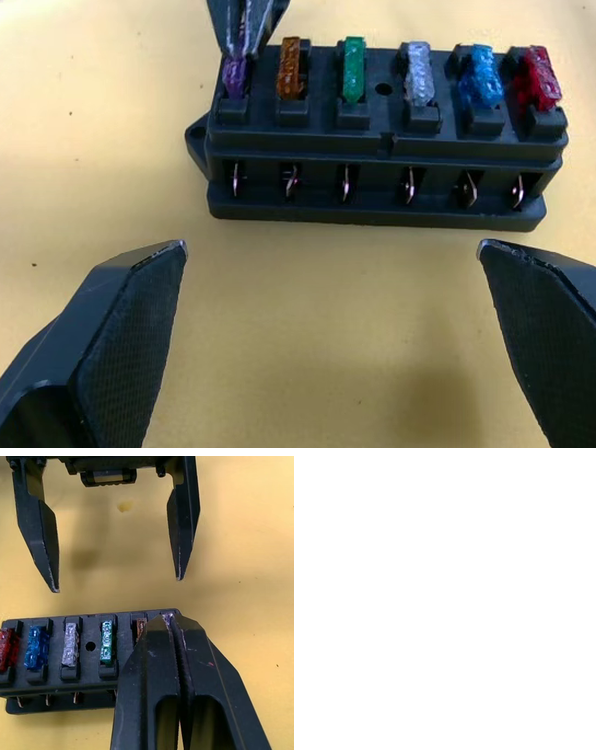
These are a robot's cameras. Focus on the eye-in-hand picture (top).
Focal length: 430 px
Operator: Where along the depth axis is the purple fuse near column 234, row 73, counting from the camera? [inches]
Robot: Maybe 4.0 in.
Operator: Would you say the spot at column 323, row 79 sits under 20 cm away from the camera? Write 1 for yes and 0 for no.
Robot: 1
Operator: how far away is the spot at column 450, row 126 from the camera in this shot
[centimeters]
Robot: The spot at column 450, row 126 sits about 10.7 cm away.
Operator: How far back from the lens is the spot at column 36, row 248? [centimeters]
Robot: Roughly 11.6 cm from the viewpoint.
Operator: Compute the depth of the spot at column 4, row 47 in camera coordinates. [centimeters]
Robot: Approximately 15.9 cm.
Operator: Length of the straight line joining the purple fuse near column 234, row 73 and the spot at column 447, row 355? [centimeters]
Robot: Close to 8.4 cm.
